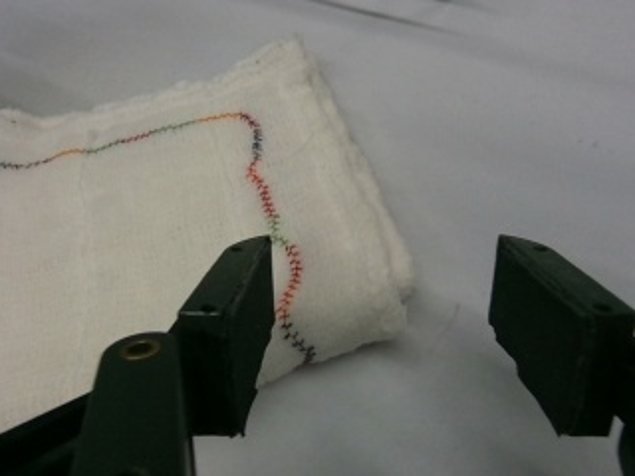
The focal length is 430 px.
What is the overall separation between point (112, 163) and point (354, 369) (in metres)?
0.13

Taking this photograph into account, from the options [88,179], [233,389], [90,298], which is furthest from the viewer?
[88,179]

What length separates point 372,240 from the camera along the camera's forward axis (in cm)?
13.2

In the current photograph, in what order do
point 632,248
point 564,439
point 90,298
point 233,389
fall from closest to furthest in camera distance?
point 233,389, point 564,439, point 632,248, point 90,298

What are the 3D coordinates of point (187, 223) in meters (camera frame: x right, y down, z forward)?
(-0.045, -0.005, 0.154)

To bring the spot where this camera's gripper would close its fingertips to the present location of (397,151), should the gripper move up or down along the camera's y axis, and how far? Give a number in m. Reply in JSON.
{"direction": "up", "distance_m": 0.039}

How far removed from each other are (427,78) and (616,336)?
0.14 m

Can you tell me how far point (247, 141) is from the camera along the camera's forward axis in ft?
0.55

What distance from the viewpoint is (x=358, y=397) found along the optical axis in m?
0.12

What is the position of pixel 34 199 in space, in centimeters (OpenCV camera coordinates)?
(-11.0, -1.5, 17.5)

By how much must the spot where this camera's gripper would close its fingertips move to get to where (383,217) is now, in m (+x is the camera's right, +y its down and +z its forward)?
(0.006, -0.013, 0.029)

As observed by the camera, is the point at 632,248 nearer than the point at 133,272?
Yes

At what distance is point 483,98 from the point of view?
168mm

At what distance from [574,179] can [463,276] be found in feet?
0.18

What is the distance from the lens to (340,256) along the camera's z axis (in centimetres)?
13.1

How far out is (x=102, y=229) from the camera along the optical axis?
6.29 inches

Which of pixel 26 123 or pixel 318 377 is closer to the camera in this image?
pixel 318 377

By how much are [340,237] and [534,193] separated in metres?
0.07

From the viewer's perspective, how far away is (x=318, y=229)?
13.8cm

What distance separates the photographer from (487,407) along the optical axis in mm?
111

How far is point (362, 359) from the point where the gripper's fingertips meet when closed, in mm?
32

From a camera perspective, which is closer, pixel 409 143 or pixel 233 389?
pixel 233 389

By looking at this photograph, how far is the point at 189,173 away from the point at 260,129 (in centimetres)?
3.2

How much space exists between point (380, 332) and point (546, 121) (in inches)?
4.08

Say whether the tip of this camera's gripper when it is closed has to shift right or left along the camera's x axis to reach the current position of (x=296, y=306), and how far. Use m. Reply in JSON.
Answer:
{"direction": "left", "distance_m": 0.022}

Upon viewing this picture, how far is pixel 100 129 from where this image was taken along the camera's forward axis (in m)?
0.19

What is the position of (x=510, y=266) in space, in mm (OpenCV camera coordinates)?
(39, 6, 85)
